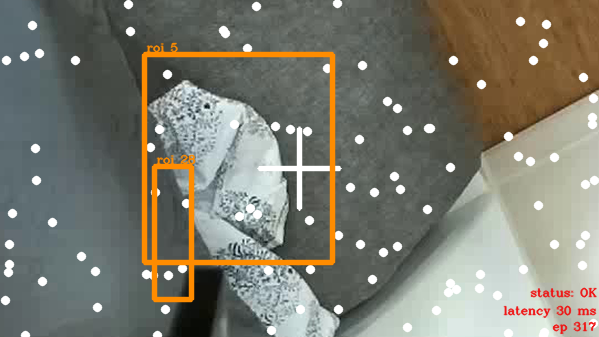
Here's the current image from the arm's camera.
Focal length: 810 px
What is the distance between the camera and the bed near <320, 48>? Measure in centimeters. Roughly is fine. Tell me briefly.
The depth of the bed near <320, 48> is 69 cm.
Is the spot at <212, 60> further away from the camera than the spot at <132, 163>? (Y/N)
Y
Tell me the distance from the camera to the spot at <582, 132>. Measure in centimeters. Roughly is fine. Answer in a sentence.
In this image, the depth of the spot at <582, 132> is roughly 95 cm.
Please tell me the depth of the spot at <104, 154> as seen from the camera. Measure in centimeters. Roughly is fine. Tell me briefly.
The spot at <104, 154> sits 55 cm from the camera.
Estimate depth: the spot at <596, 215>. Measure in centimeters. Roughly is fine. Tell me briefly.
The depth of the spot at <596, 215> is 87 cm.
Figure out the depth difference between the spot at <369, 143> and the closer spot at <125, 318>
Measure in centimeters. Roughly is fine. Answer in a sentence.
Compared with the spot at <125, 318>, the spot at <369, 143> is farther from the lens by 19 cm.
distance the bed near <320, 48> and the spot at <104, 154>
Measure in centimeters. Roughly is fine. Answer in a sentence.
A string stretched from the bed near <320, 48> to the spot at <104, 154> would measure 22 cm.
